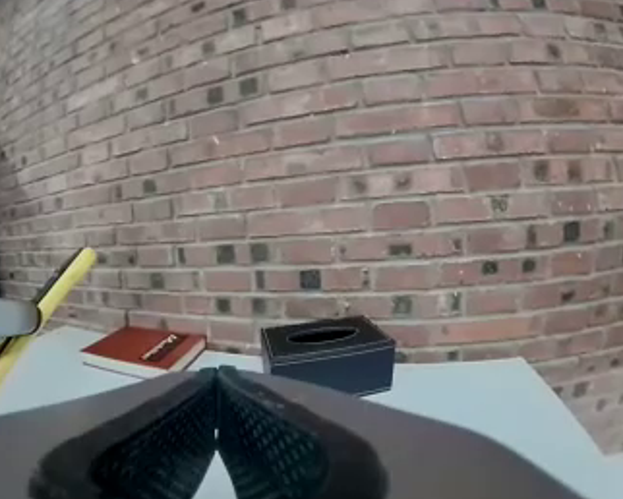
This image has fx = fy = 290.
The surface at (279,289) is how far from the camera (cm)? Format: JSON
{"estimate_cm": 60.2}
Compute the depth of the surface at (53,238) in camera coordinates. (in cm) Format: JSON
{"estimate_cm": 65.4}
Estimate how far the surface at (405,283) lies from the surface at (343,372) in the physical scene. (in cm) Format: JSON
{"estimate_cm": 21.2}
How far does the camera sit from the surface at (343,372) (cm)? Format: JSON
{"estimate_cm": 45.7}
